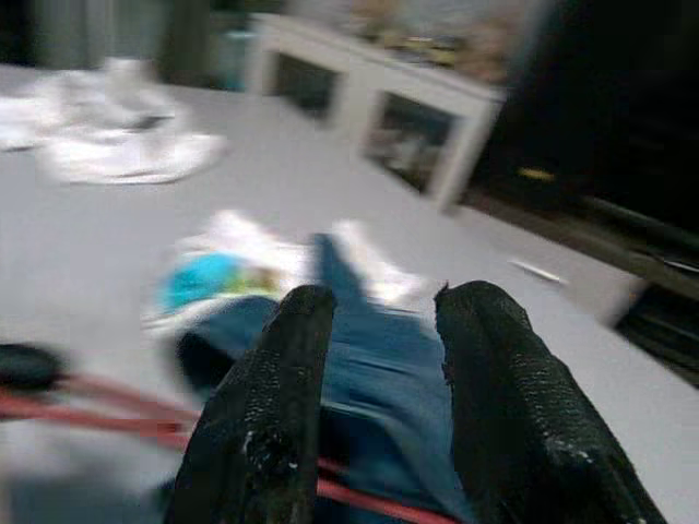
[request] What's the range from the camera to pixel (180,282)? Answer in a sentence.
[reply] The camera is separated from pixel (180,282) by 0.424m.
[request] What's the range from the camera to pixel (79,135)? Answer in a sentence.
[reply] The camera is separated from pixel (79,135) by 0.637m.
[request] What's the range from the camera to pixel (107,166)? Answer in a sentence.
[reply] The camera is separated from pixel (107,166) by 0.622m.
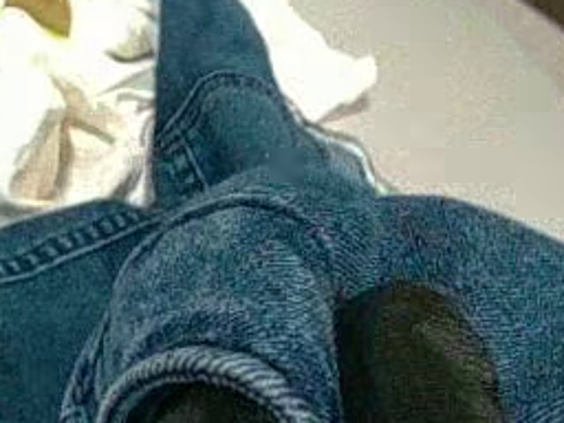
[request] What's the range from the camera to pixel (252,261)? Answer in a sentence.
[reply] The camera is separated from pixel (252,261) by 0.083m.
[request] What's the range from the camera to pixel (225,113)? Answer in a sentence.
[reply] The camera is separated from pixel (225,113) by 0.312m.
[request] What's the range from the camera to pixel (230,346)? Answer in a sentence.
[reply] The camera is separated from pixel (230,346) by 0.068m.
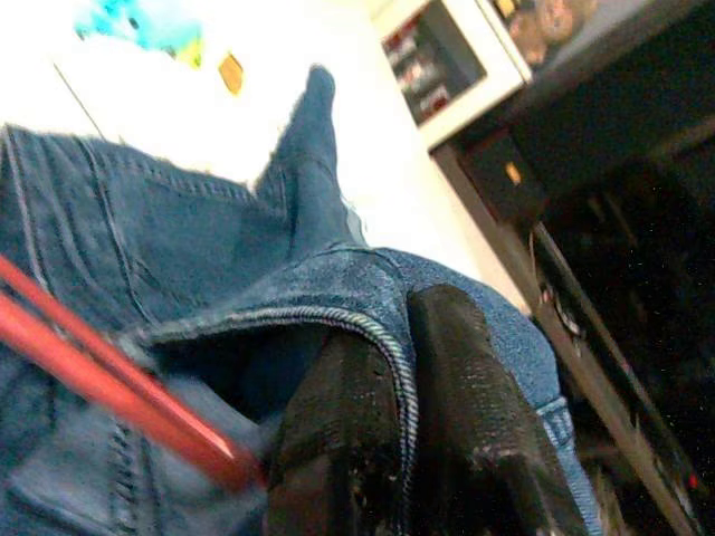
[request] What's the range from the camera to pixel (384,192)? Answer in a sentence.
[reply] The camera is separated from pixel (384,192) by 0.585m.
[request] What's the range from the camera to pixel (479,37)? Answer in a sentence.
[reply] The camera is separated from pixel (479,37) by 1.141m.
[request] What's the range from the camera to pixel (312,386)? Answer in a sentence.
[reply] The camera is separated from pixel (312,386) by 0.064m.
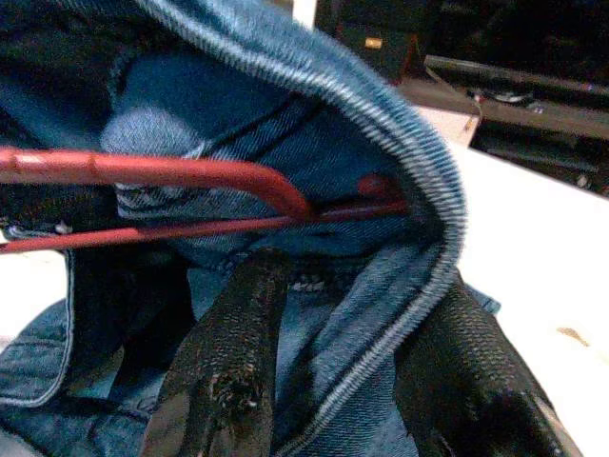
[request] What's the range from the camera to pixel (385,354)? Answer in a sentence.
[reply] The camera is separated from pixel (385,354) by 0.070m.
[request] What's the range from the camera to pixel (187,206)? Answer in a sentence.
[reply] The camera is separated from pixel (187,206) by 0.091m.
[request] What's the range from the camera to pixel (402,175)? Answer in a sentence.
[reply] The camera is separated from pixel (402,175) by 0.064m.
